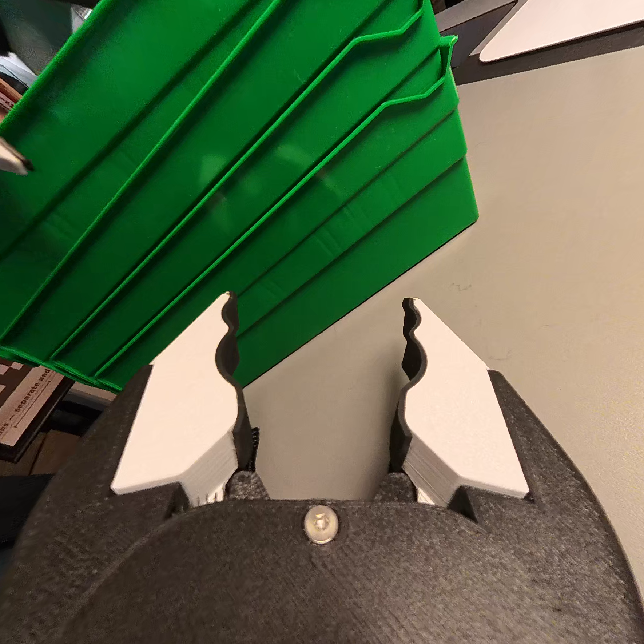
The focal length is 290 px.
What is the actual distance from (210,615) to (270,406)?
0.628ft

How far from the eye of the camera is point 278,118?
130mm

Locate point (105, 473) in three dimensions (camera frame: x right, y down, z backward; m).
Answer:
(-0.045, 0.031, -0.060)

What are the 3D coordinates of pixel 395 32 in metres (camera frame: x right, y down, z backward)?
(0.029, -0.116, -0.118)

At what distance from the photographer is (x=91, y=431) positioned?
2.71 inches

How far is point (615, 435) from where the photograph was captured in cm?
10.6

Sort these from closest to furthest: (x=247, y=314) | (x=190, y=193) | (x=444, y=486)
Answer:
(x=444, y=486) → (x=190, y=193) → (x=247, y=314)

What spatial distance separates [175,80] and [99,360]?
0.567 ft

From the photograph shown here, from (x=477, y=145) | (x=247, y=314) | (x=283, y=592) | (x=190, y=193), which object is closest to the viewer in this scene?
(x=283, y=592)

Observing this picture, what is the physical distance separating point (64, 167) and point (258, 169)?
8.1 centimetres

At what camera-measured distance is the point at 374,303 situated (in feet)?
0.71

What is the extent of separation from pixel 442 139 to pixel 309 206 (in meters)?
0.08

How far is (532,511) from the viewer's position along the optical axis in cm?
5.7

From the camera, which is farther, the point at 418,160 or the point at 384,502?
the point at 418,160

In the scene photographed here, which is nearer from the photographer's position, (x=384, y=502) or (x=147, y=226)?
(x=384, y=502)

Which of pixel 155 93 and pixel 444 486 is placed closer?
pixel 444 486

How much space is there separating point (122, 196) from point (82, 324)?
0.09 meters

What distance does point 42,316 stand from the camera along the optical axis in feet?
0.55

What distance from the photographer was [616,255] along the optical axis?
0.14 m

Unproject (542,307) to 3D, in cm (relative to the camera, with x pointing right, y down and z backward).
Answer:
(10.8, -0.7, -14.5)

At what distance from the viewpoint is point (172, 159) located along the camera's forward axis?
132 millimetres

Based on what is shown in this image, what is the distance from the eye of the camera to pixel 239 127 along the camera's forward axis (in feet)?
0.42
